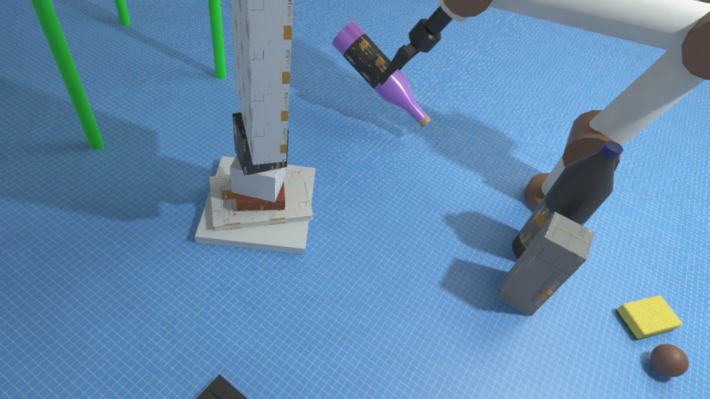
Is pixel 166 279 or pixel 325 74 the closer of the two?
pixel 166 279

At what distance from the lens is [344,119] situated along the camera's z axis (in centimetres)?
117.2

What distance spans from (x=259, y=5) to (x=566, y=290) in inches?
31.33

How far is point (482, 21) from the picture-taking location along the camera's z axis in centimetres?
168.2

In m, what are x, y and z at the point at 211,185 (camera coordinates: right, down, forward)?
(-0.295, -0.029, 0.909)

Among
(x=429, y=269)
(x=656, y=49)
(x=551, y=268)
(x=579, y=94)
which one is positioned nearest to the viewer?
(x=551, y=268)

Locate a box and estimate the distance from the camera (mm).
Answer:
(547,264), 759 mm

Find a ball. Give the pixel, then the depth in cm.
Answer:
(669,360), 78.6 cm

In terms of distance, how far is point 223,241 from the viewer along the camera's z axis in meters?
0.85

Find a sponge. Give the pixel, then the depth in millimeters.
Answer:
(648,317), 863 millimeters

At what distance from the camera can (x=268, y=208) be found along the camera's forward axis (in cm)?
88.3

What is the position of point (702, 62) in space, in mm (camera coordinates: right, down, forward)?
(560, -222, 711)

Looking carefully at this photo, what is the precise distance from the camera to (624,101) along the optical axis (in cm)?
83.7

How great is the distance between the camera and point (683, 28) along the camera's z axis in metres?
0.71

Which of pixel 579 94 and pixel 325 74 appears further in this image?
pixel 579 94

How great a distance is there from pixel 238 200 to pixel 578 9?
0.71 m

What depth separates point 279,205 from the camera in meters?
0.88

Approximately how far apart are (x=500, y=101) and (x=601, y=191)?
0.64 meters

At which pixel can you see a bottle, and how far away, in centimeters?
(574, 193), 78.1 centimeters

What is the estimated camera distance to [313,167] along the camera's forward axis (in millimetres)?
1037

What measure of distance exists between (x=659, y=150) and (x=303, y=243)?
1.11 metres
